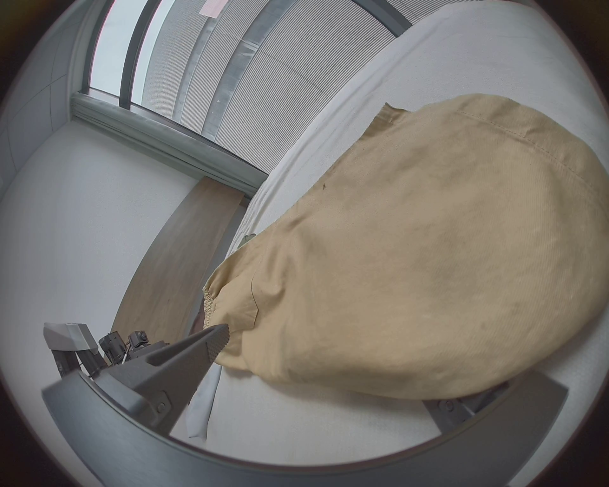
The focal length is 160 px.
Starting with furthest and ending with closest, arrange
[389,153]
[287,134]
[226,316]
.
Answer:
[287,134]
[226,316]
[389,153]

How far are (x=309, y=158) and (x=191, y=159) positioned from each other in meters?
1.18

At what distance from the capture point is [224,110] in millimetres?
884

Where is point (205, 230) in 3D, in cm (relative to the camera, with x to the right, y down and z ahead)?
(-67.4, -9.6, 101.9)

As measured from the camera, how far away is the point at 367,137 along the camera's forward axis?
0.549 feet

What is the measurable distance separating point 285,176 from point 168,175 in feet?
4.12

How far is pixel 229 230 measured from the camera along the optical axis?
1.17m

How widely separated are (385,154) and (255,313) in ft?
0.70

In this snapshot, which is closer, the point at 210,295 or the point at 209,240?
the point at 210,295

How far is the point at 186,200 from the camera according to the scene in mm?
1027

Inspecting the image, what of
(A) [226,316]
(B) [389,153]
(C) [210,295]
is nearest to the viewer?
(B) [389,153]

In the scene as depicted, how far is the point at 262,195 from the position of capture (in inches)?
32.46

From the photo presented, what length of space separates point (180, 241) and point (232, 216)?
425 mm

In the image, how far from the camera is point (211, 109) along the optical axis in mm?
873

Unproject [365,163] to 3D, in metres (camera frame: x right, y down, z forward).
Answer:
(0.060, -0.080, 0.145)

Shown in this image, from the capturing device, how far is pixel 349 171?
0.17 metres

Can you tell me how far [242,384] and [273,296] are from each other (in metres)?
0.17

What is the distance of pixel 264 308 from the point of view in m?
0.18

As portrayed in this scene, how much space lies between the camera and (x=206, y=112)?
88.5cm

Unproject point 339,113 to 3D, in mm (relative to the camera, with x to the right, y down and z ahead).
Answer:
(91, -336, 350)

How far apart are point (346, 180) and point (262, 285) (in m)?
0.15

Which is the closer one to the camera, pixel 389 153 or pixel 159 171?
pixel 389 153

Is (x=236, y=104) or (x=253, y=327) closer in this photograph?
(x=253, y=327)
